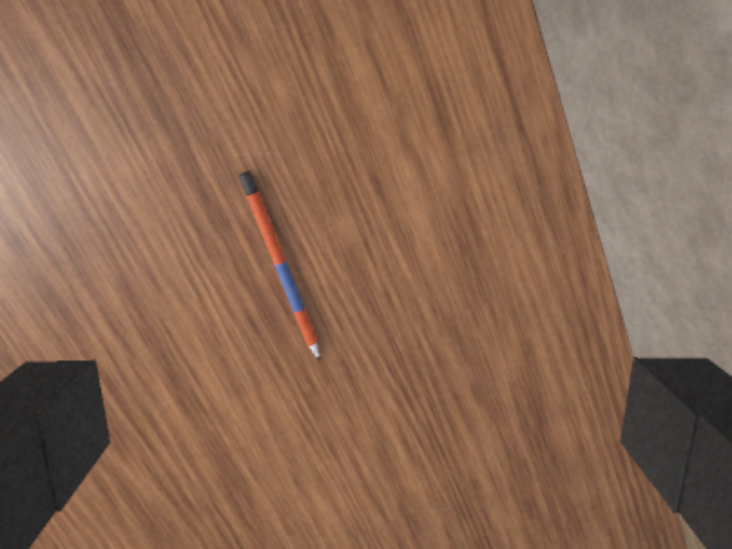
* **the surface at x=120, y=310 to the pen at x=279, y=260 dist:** 12.5 cm
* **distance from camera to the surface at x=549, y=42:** 102.6 cm
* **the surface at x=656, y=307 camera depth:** 106.9 cm
